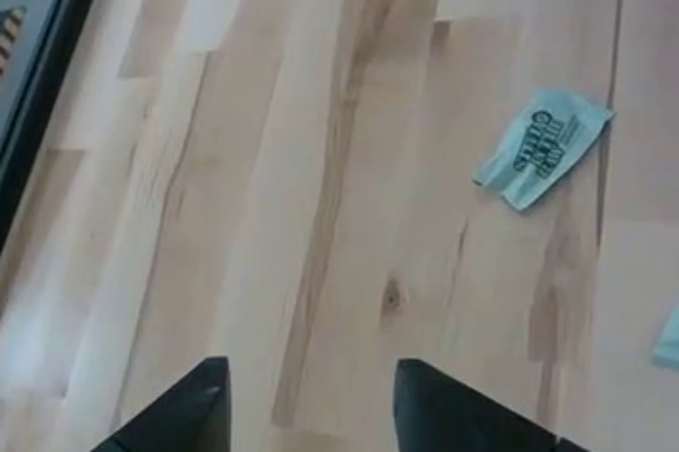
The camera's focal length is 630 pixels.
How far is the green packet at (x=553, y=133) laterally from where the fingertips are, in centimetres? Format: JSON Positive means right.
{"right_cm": 11.9}
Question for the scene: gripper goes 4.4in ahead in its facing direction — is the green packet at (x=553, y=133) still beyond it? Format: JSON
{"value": true}
